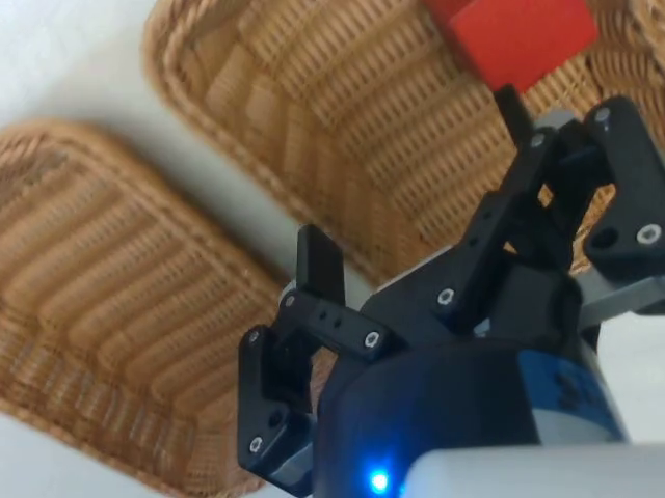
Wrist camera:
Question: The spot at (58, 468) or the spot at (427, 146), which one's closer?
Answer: The spot at (427, 146).

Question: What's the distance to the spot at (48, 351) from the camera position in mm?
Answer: 422 mm.

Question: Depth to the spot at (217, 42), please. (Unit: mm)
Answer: 290 mm.

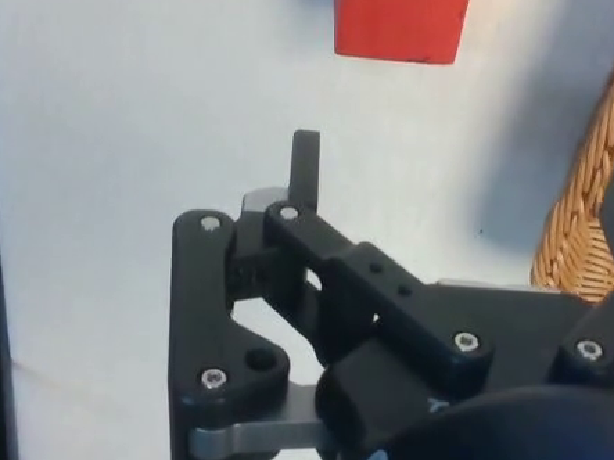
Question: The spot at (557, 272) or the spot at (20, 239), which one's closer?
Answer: The spot at (557, 272).

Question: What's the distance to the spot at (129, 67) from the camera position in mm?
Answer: 411 mm.

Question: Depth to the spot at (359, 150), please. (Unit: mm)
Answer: 436 mm.

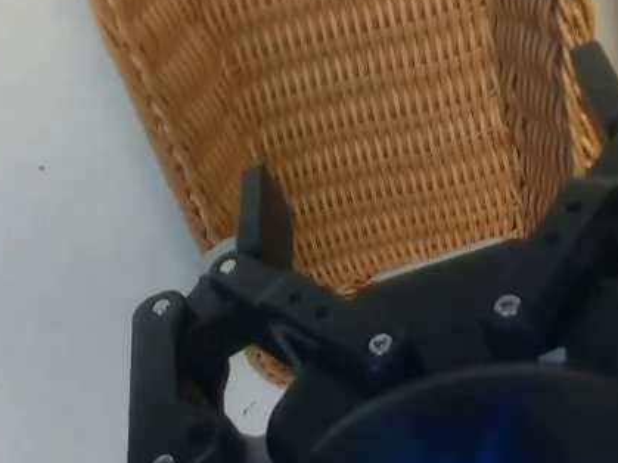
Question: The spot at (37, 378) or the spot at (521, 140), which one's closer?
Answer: The spot at (521, 140).

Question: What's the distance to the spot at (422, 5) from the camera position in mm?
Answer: 430 mm.

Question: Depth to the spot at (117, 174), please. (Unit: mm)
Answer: 497 mm.

